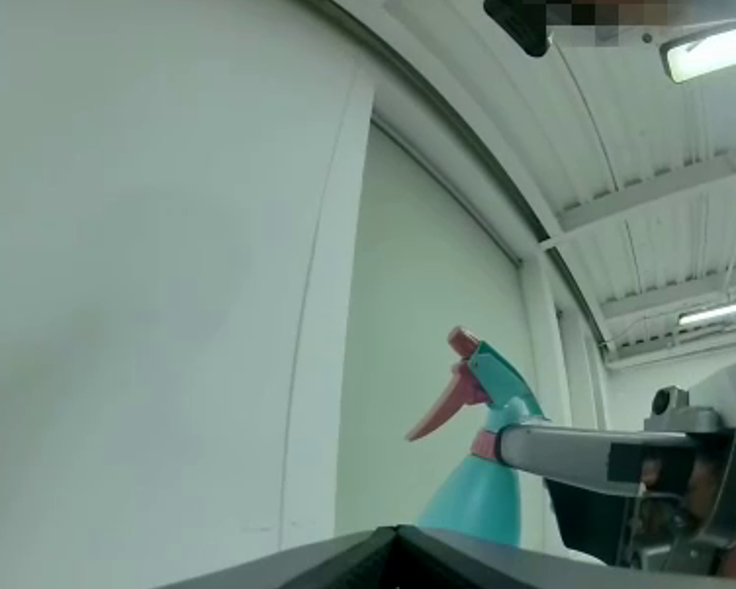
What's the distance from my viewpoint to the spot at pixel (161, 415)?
Its depth is about 298 millimetres.
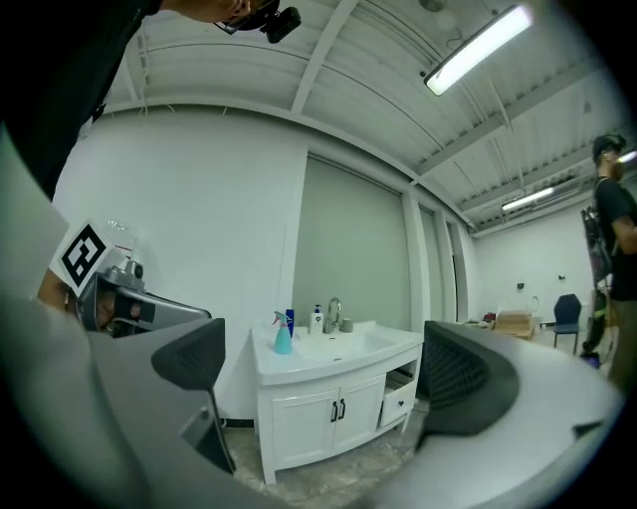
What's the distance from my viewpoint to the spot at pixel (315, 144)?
Its depth is about 1474 millimetres.
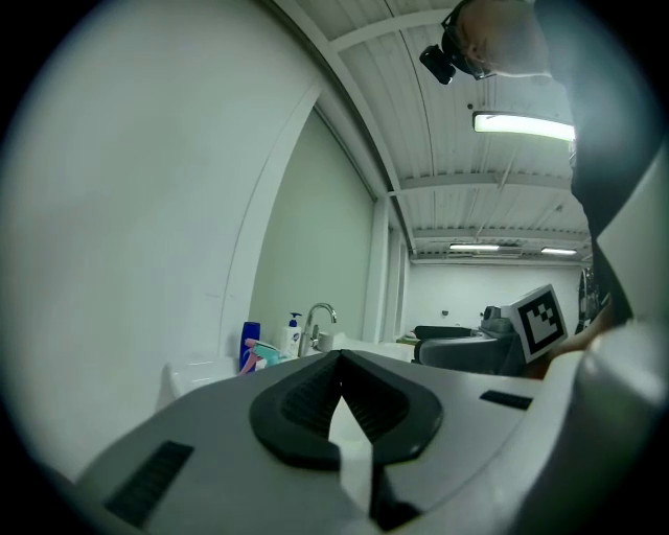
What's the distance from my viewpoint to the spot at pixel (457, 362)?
Its depth is about 115 millimetres.
